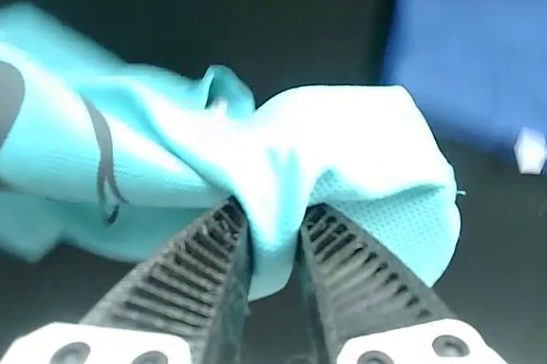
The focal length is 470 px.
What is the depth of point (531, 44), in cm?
32.3
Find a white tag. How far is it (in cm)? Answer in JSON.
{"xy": [532, 152], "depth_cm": 30.3}
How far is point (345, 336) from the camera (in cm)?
8.2
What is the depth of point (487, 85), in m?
0.312
